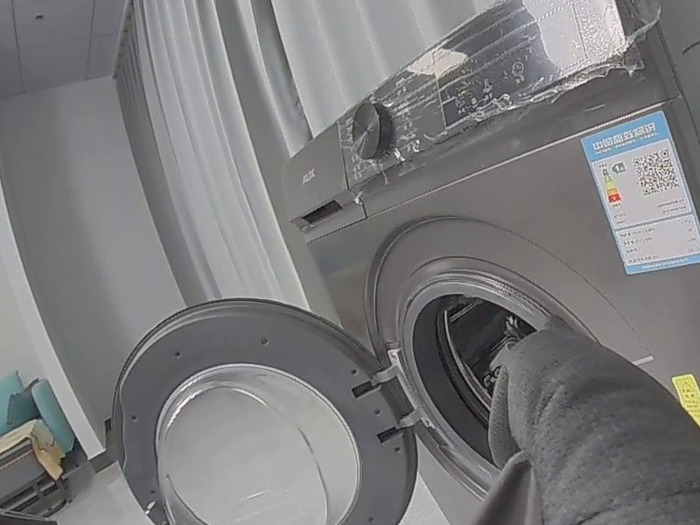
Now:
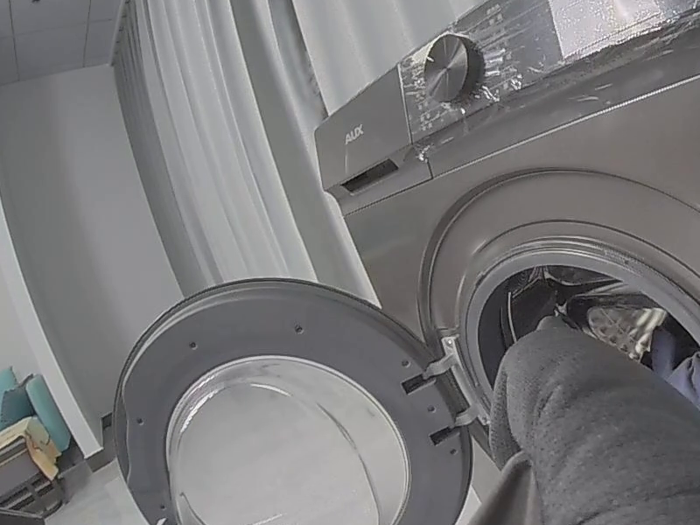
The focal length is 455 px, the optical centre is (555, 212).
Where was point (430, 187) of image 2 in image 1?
[365, 225]
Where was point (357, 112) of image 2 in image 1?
[311, 157]
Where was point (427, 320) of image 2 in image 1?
[375, 335]
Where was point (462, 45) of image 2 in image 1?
[376, 113]
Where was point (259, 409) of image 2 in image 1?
[232, 409]
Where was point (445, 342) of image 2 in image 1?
[391, 354]
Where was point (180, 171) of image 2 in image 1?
[178, 183]
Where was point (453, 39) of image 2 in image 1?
[370, 107]
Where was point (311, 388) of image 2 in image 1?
[274, 391]
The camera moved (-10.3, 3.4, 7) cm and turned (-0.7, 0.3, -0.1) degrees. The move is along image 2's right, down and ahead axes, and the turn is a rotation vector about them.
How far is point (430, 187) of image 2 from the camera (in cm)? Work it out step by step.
Same point in image 1: (365, 225)
Lens distortion: too large to triangulate
Depth by eye ≈ 45.4 cm
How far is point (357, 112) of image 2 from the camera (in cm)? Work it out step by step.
Same point in image 1: (311, 157)
Lens distortion: too large to triangulate
Depth by eye ≈ 48.7 cm
